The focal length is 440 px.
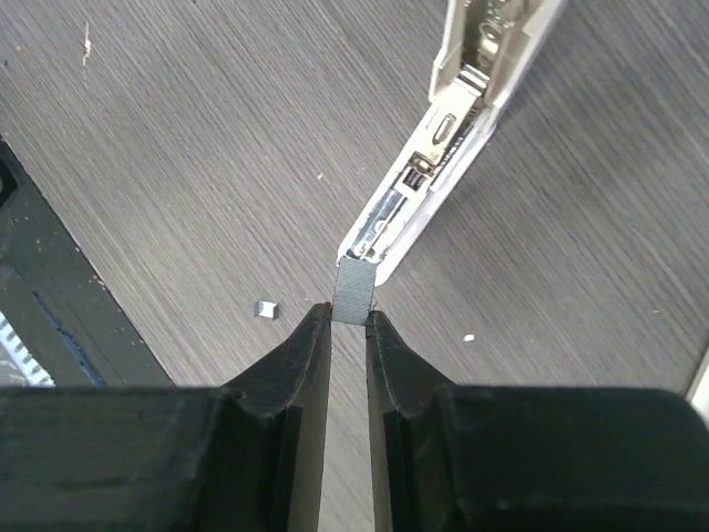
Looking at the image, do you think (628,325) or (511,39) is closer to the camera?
(511,39)

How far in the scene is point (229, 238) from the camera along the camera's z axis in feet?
0.84

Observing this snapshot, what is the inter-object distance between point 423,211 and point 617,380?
0.12 meters

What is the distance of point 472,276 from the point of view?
21.4cm

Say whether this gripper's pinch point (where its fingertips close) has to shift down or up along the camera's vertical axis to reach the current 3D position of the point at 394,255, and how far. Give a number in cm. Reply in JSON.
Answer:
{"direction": "up", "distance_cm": 2.3}

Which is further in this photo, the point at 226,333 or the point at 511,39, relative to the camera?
the point at 226,333

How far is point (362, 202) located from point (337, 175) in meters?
0.02

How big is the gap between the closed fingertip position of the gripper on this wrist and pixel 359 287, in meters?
0.01

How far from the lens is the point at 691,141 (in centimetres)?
17.4

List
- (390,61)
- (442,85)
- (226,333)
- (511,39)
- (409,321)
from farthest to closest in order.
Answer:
(226,333) > (409,321) > (390,61) > (442,85) > (511,39)

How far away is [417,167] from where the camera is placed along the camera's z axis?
18.3 cm

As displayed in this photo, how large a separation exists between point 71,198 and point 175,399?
0.32 metres

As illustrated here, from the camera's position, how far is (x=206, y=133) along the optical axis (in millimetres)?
244

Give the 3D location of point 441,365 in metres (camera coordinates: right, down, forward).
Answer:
(0.045, 0.053, 0.230)

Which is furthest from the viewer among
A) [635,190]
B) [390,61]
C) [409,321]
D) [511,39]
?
[409,321]

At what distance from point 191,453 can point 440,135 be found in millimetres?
159

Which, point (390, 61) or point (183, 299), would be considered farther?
point (183, 299)

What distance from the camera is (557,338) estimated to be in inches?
8.19

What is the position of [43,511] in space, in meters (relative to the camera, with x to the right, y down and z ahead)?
(-0.021, 0.016, 0.028)

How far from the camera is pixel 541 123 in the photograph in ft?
0.62

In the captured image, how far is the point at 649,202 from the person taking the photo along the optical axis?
0.601 ft

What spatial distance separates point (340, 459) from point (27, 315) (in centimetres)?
26.0

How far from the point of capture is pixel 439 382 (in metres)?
0.08

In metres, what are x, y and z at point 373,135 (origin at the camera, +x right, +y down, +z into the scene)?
(0.009, -0.064, 0.215)

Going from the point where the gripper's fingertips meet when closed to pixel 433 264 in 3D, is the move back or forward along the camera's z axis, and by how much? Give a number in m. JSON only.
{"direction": "forward", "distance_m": 0.070}

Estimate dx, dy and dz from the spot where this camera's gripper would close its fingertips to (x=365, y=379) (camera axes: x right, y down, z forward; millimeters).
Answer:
(8, 47, 98)

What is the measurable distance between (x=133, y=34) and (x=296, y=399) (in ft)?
0.85
